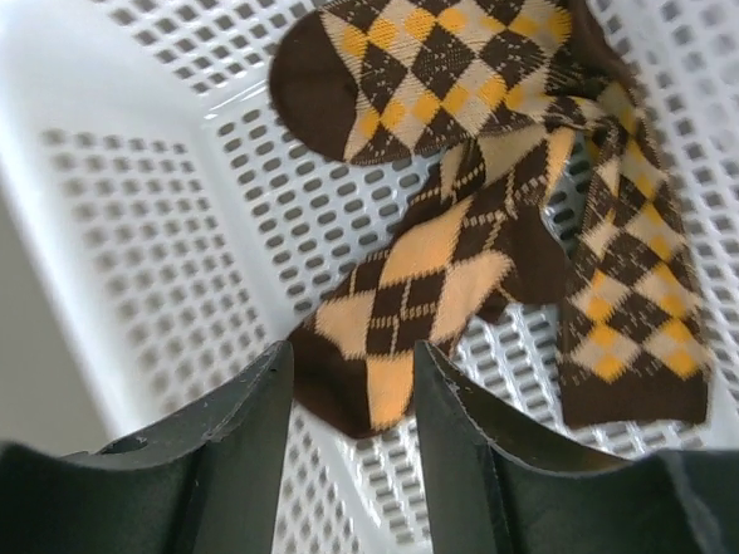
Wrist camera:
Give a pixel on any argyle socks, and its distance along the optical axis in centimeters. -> (446,261), 22.2 cm
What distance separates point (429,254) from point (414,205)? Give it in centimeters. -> ~3.1 cm.
